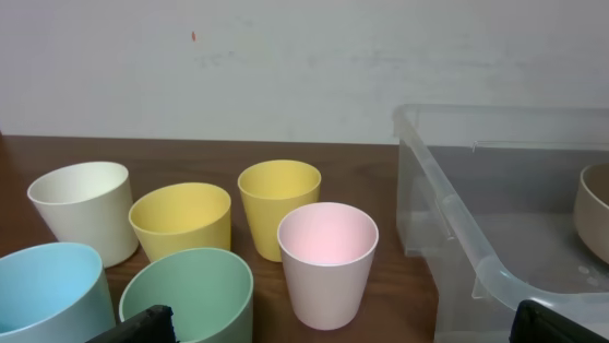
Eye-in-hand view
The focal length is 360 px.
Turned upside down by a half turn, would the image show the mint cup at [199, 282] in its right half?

yes

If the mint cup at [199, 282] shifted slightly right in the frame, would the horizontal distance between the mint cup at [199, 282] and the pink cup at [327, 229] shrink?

yes

